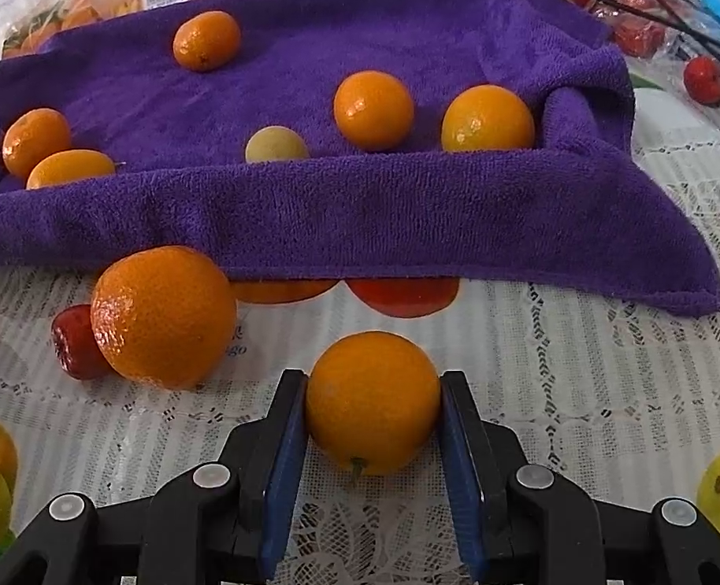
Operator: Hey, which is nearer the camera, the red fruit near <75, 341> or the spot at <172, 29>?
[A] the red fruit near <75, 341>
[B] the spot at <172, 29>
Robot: [A]
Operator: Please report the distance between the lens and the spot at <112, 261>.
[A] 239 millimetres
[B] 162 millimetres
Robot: [B]
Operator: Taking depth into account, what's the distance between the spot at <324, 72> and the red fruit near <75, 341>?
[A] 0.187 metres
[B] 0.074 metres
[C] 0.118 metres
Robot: [A]
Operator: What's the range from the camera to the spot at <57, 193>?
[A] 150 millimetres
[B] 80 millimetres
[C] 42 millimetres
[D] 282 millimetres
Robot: [A]
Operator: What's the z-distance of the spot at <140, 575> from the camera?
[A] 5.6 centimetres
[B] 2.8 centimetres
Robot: [A]
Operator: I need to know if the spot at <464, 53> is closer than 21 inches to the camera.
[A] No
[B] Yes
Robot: [B]
